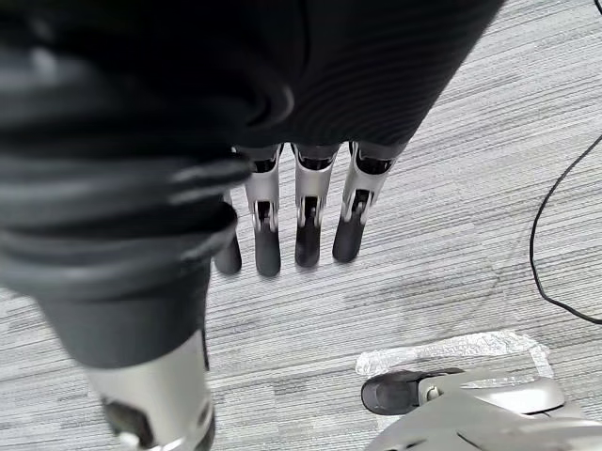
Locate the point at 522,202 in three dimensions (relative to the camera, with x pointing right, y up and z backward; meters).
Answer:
(0.423, 0.065, -0.524)

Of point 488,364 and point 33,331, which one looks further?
point 33,331

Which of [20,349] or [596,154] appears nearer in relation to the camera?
[596,154]

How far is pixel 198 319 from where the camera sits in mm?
70

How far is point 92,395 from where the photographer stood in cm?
70.0

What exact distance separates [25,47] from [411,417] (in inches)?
13.72

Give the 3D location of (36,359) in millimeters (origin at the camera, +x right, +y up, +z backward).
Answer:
(-722, -343, -791)

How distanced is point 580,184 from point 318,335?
0.555 metres

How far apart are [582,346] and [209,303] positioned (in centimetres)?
69.9

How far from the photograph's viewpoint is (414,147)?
60.5 cm

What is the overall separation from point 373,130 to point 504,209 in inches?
23.30

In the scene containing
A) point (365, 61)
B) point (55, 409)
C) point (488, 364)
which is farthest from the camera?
point (55, 409)

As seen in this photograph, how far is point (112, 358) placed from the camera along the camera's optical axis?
0.193 ft

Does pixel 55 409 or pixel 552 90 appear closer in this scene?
pixel 552 90

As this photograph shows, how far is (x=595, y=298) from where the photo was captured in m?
0.463

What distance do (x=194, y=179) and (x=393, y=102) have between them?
0.046 metres

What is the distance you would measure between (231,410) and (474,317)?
1.656 ft

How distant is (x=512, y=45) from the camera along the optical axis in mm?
595

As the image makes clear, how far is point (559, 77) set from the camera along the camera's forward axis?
0.552m

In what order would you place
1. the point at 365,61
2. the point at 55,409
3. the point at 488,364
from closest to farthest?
the point at 365,61, the point at 488,364, the point at 55,409

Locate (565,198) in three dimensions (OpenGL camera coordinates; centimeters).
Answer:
(48.9, 7.0, -50.5)

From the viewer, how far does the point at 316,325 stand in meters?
0.579

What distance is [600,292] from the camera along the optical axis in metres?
0.462
